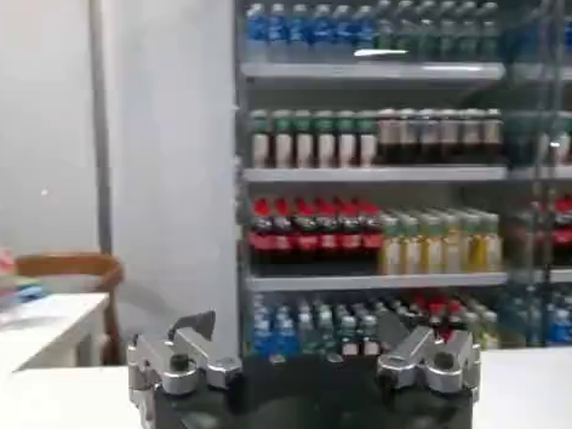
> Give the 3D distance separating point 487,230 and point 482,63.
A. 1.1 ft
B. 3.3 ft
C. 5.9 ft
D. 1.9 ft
D
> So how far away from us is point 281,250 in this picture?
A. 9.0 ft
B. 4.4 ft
B
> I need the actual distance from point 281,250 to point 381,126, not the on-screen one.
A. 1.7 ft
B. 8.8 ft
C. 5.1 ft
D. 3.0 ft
A
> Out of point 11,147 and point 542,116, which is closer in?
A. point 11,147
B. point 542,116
B
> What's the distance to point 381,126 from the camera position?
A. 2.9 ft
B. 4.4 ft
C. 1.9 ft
B
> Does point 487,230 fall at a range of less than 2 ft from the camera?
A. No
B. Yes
A
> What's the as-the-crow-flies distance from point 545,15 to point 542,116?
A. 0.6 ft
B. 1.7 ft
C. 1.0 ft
C
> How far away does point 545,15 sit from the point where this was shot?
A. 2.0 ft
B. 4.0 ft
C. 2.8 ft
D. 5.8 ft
B
